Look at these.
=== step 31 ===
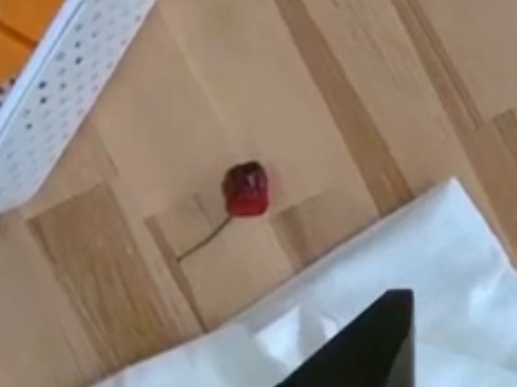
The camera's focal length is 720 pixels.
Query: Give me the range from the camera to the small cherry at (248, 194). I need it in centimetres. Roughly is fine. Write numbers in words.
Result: thirty centimetres
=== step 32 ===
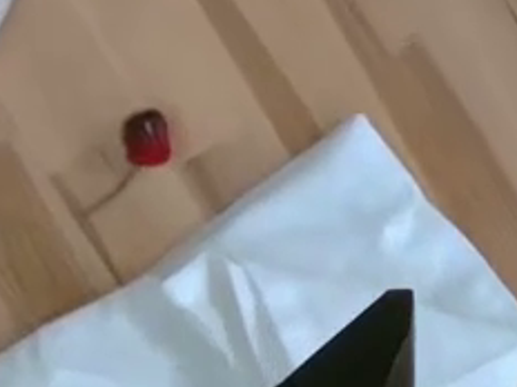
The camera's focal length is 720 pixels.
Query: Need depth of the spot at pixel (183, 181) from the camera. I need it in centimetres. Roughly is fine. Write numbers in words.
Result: thirty-two centimetres
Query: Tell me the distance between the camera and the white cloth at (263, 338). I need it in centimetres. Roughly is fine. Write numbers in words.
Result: twenty-eight centimetres
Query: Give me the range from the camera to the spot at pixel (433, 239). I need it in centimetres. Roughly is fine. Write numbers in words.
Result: twenty-nine centimetres
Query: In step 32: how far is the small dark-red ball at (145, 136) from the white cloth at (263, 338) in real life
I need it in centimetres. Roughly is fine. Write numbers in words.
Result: nine centimetres
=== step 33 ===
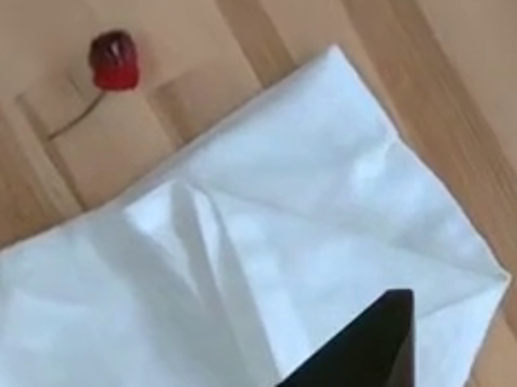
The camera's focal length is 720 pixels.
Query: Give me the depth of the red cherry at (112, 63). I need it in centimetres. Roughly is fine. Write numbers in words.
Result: twenty-nine centimetres
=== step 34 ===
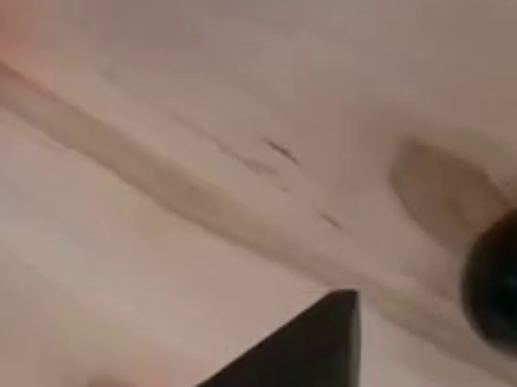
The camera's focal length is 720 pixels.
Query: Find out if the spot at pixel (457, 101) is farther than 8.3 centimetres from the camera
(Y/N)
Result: Y
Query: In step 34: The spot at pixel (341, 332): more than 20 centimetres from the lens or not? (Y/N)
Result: N
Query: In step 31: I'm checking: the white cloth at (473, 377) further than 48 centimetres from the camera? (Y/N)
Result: N
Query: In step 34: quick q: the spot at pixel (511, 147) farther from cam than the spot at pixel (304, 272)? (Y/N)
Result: N
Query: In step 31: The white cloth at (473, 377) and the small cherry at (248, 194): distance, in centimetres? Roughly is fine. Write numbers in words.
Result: twelve centimetres
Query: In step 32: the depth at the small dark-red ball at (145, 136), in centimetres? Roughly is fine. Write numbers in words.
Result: thirty centimetres
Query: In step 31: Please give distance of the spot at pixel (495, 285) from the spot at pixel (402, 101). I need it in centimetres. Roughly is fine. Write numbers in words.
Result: nine centimetres
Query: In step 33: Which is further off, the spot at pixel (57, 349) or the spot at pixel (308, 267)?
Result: the spot at pixel (57, 349)
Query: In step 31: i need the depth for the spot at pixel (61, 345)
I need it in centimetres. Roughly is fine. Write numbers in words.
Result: thirty-three centimetres
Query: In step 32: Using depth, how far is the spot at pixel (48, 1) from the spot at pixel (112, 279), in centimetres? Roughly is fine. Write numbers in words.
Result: twelve centimetres
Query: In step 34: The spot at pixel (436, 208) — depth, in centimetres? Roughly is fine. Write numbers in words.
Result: thirteen centimetres
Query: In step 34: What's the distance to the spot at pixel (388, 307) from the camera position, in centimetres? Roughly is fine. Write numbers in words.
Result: fourteen centimetres
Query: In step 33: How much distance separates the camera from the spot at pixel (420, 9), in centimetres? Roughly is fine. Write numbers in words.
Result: twenty-nine centimetres
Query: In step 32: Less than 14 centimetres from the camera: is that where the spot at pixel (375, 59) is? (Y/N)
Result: N
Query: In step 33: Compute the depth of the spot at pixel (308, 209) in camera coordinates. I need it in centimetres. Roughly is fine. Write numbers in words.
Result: twenty-nine centimetres
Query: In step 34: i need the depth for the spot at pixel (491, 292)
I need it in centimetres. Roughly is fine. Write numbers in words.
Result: twelve centimetres
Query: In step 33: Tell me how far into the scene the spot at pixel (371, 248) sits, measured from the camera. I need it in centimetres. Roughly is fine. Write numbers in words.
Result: twenty-nine centimetres
